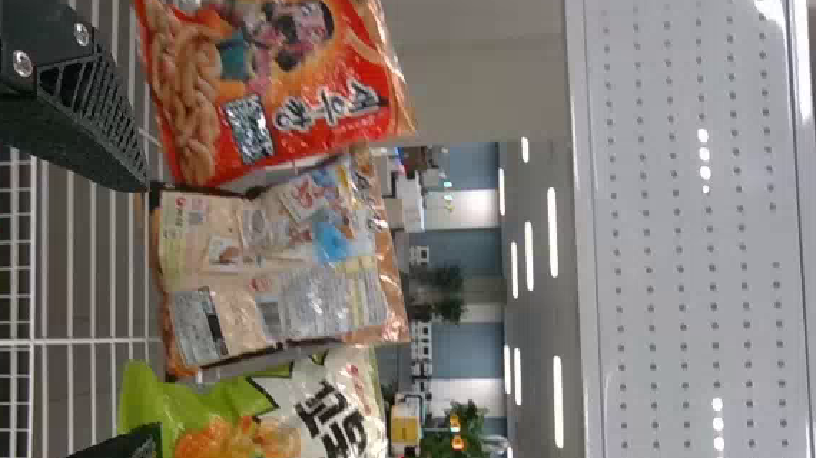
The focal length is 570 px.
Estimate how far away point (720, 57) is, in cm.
46.8
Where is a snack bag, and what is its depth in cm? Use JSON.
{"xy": [279, 73], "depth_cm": 45.0}
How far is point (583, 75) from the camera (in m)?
0.480
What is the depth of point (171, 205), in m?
0.445
